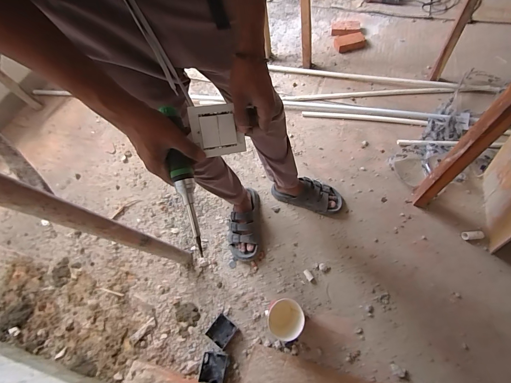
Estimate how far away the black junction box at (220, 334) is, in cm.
86.7
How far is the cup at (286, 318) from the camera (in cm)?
87.4
